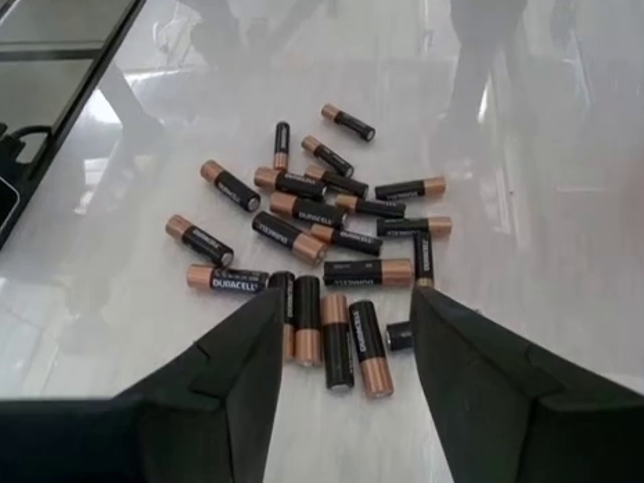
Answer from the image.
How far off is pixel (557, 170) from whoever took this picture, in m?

Estimated at 0.283 meters.

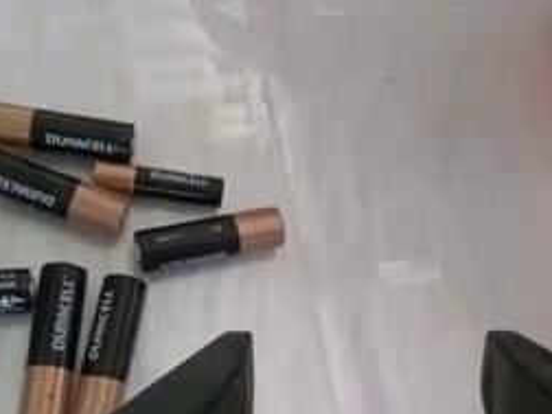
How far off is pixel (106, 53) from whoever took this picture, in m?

Estimated at 0.265 meters.

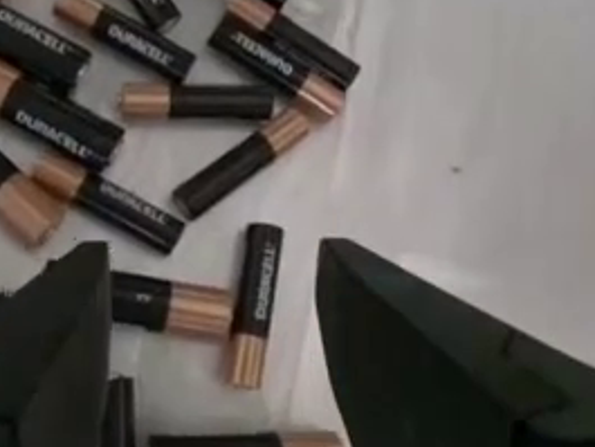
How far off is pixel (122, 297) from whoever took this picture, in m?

Estimated at 0.179 meters.

